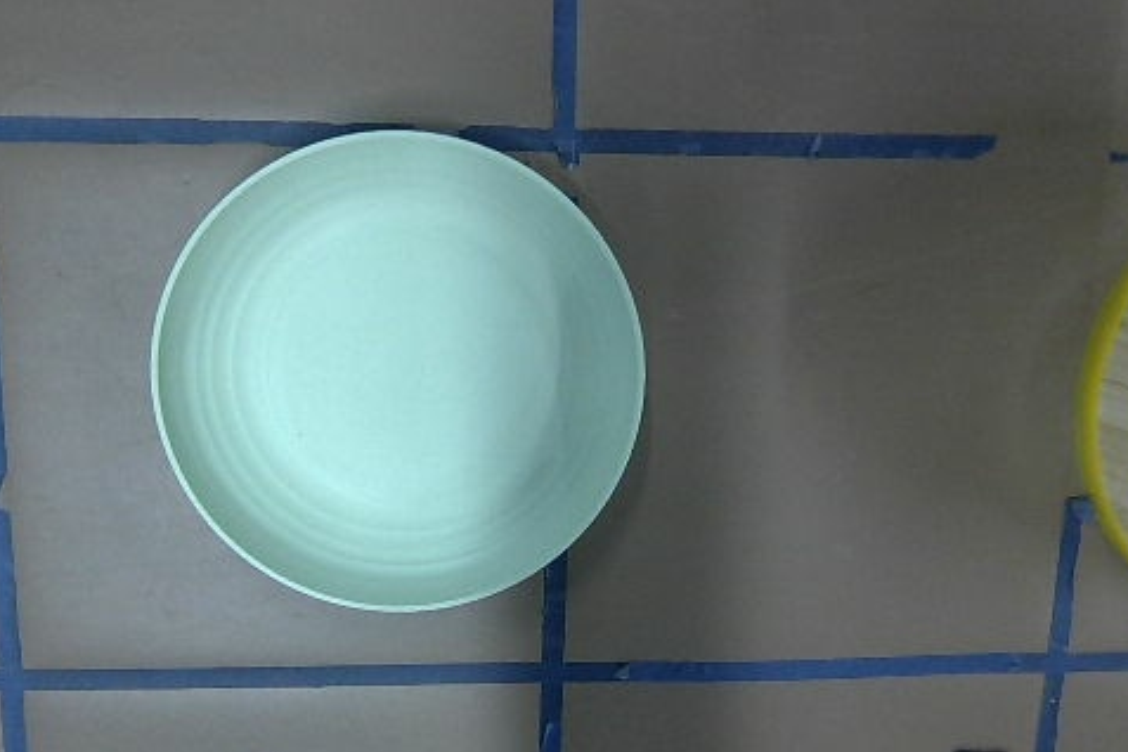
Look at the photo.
The pale green plate less wide than 9.4 cm?
(A) Yes
(B) No
Answer: (B)
